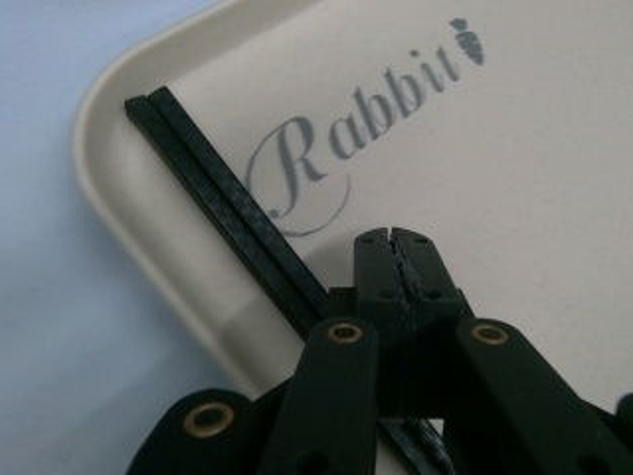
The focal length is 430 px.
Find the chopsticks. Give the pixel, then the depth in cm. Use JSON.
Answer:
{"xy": [218, 189], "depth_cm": 11.7}

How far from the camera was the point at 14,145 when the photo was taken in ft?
0.399

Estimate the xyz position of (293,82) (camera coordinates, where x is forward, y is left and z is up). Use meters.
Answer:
(0.133, 0.007, 0.048)

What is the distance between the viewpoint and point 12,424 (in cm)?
9.9

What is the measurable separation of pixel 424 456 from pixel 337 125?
91 millimetres

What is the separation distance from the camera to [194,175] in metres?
0.118

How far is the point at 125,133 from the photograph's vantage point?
0.396 ft

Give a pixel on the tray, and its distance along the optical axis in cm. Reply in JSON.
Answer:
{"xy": [576, 198], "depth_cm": 12.7}

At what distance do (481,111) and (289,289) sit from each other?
85mm

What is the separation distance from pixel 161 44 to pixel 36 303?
0.249ft

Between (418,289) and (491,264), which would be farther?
(491,264)

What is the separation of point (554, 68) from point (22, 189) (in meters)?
0.170

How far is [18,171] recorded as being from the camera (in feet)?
0.391

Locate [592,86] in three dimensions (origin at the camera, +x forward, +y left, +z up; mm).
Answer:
(143, -98, 54)

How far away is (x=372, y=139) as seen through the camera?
0.129 metres

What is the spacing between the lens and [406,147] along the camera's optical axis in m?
0.128

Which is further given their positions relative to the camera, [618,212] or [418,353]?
[618,212]

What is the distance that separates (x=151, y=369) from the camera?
10.4 centimetres

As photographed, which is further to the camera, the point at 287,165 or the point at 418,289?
the point at 287,165
